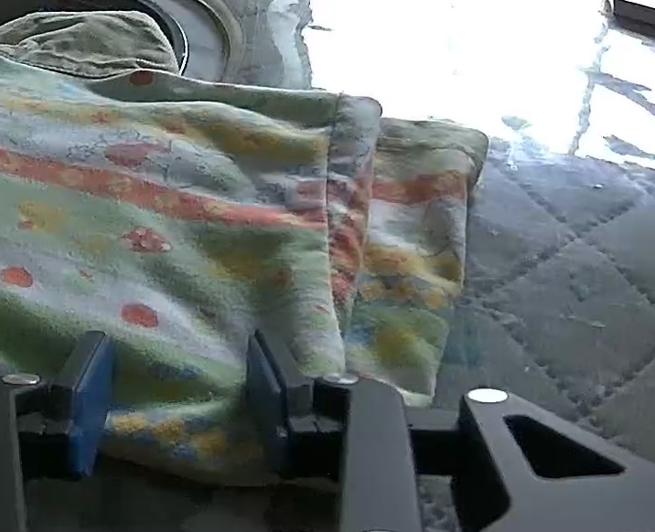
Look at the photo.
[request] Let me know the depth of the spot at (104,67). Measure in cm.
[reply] Close to 27.2 centimetres.
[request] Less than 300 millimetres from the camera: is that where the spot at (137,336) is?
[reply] yes
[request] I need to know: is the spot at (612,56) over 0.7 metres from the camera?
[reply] no
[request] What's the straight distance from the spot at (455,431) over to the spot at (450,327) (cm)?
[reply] It's about 10.6 centimetres.
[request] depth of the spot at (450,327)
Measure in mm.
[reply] It's 199 millimetres away.
